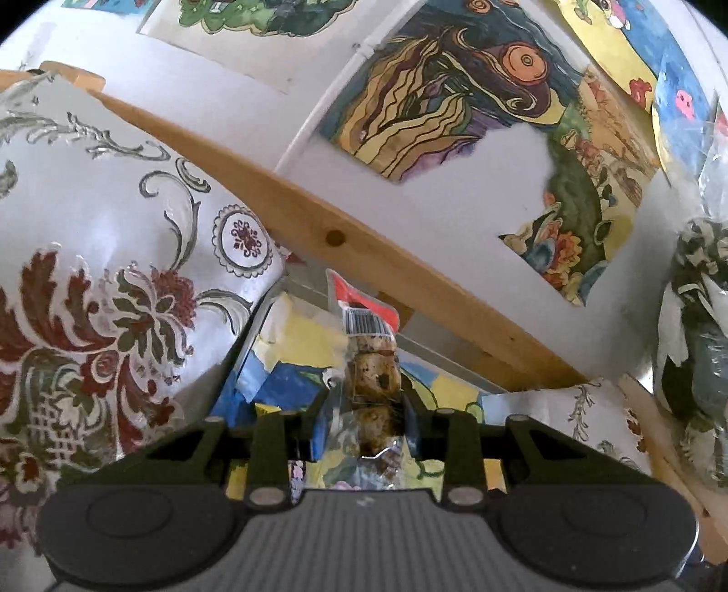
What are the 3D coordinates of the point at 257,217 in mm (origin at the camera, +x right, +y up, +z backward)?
(-105, 95, -302)

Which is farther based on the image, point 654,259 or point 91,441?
point 654,259

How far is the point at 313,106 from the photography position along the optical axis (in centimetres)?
34.9

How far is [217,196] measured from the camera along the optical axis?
0.246 meters

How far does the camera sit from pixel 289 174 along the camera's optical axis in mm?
381

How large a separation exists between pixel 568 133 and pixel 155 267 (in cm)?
55.6

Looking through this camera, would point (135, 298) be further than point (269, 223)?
No

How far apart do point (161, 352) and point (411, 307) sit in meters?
0.301

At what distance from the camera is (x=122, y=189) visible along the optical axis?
16.7 cm

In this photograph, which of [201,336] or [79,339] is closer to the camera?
[79,339]

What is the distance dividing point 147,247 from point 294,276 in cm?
17.5

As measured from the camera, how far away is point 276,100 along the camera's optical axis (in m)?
0.339

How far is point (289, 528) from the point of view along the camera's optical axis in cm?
5.0

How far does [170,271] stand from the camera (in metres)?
0.192

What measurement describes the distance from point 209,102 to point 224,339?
0.315 metres

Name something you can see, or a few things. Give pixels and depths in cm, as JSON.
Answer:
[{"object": "red-topped cookie packet", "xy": [371, 364], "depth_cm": 15.4}]

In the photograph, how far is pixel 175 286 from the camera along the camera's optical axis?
19.3cm

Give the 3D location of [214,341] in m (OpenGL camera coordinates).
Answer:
(-0.101, -0.016, -0.207)
